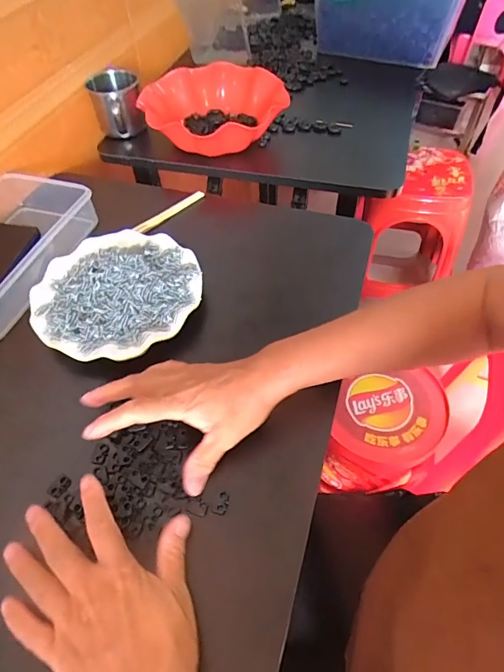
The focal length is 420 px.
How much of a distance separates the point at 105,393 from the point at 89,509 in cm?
10.1

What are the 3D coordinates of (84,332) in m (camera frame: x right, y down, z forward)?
(-0.172, -0.004, 0.429)

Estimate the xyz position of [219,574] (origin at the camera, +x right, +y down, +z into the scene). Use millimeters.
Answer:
(-24, 178, 313)

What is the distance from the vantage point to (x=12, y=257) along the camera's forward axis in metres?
0.555

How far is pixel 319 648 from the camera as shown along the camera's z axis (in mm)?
429

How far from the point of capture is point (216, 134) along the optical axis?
0.605m

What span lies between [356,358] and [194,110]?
578 mm

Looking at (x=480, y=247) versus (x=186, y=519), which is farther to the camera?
(x=480, y=247)

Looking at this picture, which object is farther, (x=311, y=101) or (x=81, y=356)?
(x=311, y=101)

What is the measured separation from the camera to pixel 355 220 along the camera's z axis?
21.52 inches

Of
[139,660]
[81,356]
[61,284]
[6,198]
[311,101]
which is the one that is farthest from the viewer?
[311,101]

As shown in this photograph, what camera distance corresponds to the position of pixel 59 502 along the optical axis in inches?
13.74

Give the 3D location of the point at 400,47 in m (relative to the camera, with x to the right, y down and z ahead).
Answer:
(0.290, -0.563, 0.819)

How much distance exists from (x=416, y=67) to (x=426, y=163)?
1.242 feet

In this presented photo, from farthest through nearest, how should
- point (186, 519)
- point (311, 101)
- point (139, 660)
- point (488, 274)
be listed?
point (311, 101) > point (488, 274) > point (186, 519) > point (139, 660)

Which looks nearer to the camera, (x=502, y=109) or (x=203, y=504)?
(x=203, y=504)

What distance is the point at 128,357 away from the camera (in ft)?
1.354

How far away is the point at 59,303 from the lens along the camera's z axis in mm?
455

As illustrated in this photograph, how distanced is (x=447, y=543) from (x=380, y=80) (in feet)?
2.963

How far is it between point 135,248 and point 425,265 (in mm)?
1313

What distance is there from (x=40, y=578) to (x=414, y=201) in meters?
1.113

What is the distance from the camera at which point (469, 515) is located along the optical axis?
32.4cm

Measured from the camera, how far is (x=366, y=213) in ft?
3.723
